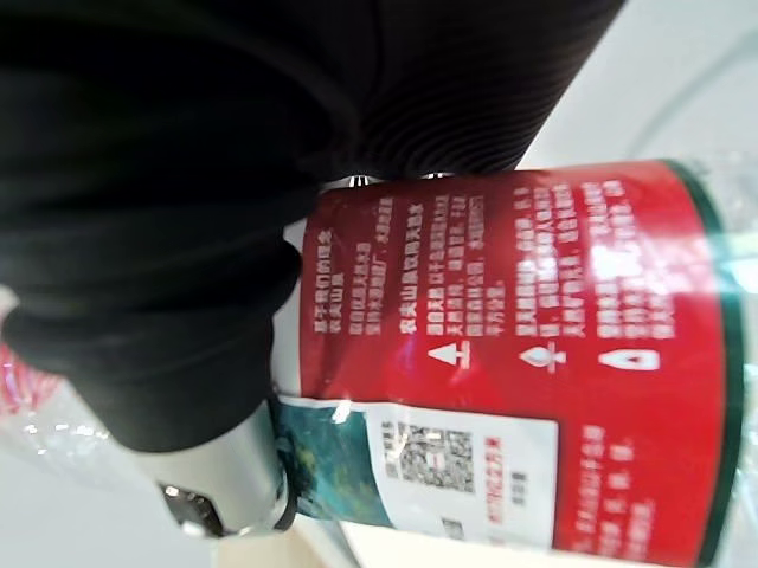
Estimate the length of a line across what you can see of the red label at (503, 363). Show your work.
Physical span ≈ 6.5 cm
Opposite edges: (301, 363), (724, 363)
Apparent span = 724 − 301 = 423 px
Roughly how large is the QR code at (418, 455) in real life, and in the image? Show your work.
Physical span ≈ 1.5 cm
Opposite edges: (383, 450), (471, 463)
Apparent span = √((471 − 383)² + (463 − 450)²) = 89 px
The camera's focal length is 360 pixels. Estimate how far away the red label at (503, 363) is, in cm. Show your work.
Distance from the camera = focal length × physical span ÷ apparent span = 360 × 6.5 ÷ 423 = 5.5 cm
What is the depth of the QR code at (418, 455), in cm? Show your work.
Distance from the camera = focal length × physical span ÷ apparent span = 360 × 1.5 ÷ 89 = 6.1 cm
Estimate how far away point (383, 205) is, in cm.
6.9
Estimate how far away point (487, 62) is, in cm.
5.0
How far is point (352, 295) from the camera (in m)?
0.066
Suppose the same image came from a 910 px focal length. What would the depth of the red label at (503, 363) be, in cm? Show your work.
Distance from the camera = focal length × physical span ÷ apparent span = 910 × 6.5 ÷ 423 = 14.0 cm
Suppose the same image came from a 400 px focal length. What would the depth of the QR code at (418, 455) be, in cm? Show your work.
Distance from the camera = focal length × physical span ÷ apparent span = 400 × 1.5 ÷ 89 = 6.7 cm
